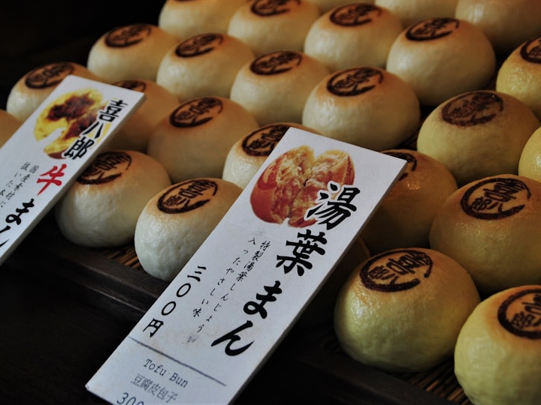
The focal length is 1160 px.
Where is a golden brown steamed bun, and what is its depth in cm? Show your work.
Pixel: (404, 310)
Opposite edges: (338, 340), (470, 278)
Apparent size = sqrt((470 - 338)^2 + (340 - 278)^2) = 146 px
True size: about 9.3 cm
Depth = focal length * true size / apparent size = 1160 * 9.3 / 146 = 73.9 cm
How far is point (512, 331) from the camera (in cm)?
69.2
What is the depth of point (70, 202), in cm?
88.7
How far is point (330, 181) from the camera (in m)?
0.789
